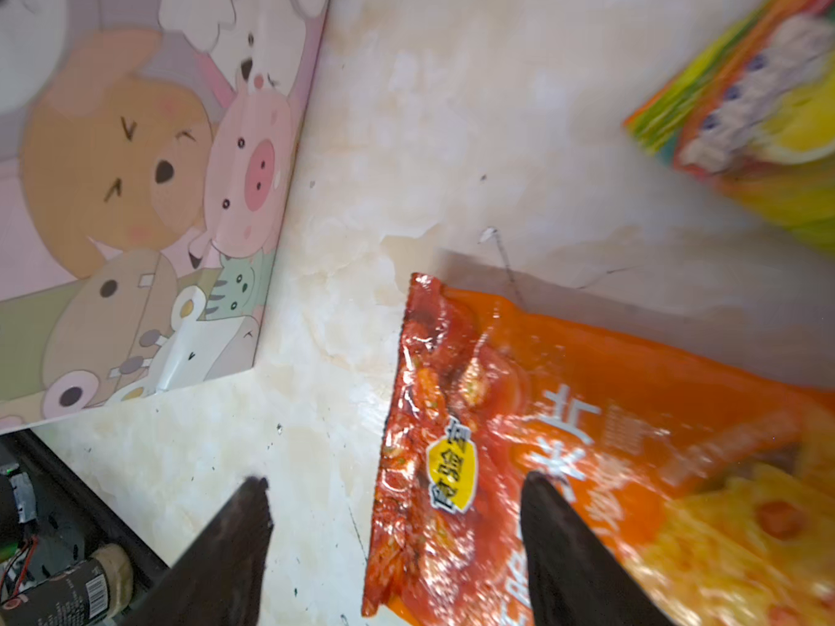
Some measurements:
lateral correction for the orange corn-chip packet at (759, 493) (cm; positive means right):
+10
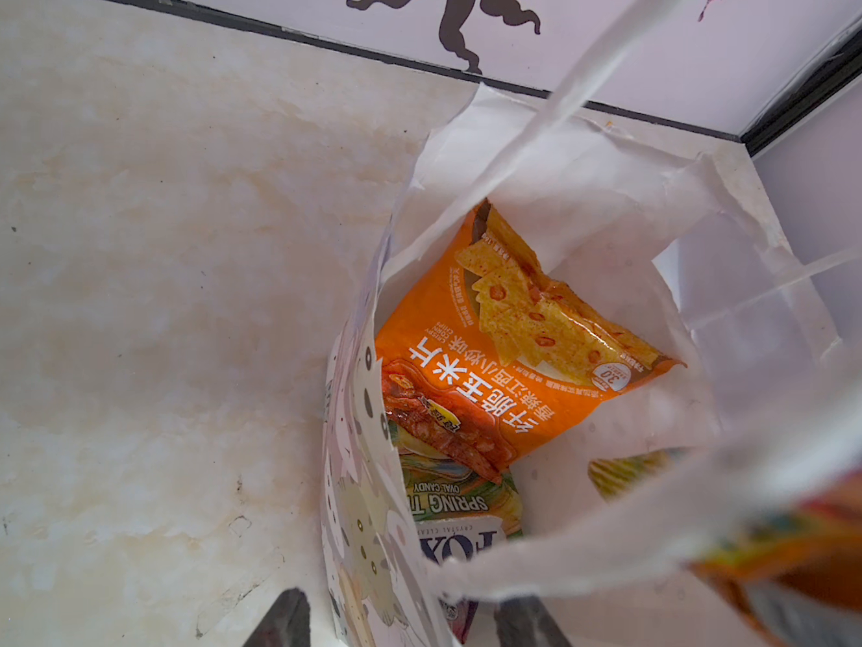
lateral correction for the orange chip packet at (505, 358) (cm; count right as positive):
+6
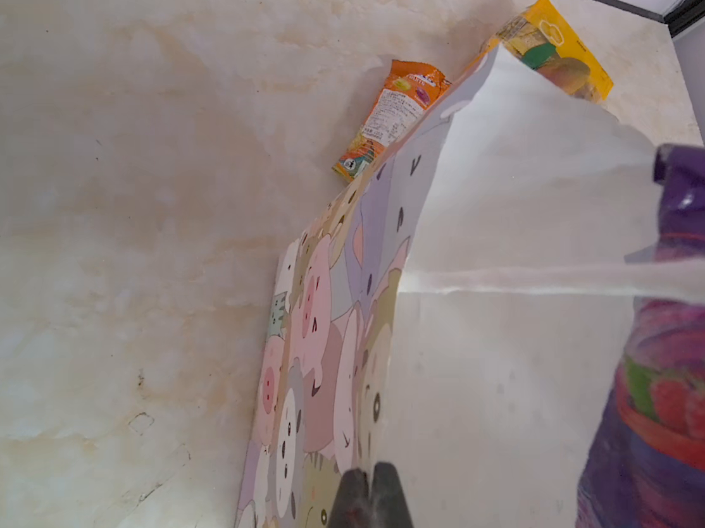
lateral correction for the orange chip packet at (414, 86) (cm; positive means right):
+6
